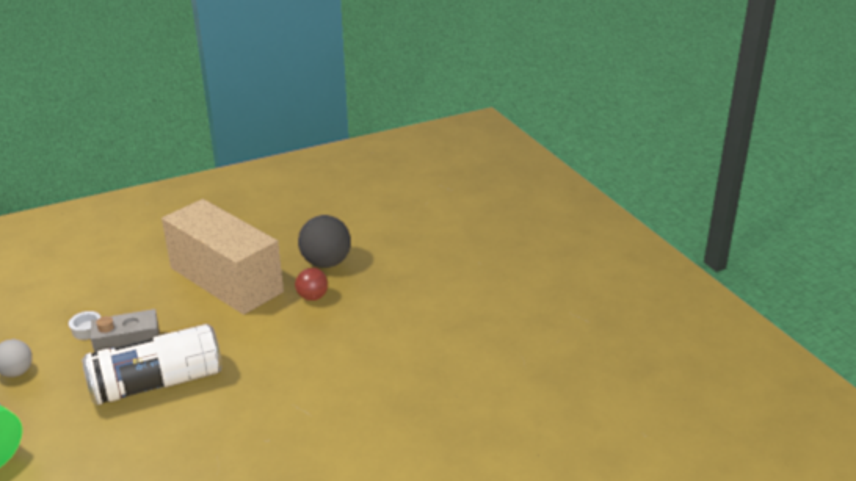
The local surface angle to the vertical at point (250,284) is 0 degrees.
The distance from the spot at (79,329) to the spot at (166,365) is 156 millimeters.
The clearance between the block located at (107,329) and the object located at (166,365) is 27 millimeters.
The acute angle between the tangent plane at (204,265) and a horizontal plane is 90 degrees.
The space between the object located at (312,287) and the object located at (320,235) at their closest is 22 millimeters.
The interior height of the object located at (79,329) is 11 millimeters.
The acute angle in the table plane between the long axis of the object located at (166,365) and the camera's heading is 68 degrees.
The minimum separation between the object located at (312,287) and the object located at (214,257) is 19 millimeters.
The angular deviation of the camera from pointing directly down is 57 degrees.
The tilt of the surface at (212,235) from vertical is 89 degrees.
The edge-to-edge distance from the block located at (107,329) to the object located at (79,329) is 10 millimeters.
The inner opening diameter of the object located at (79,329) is 27 millimeters.
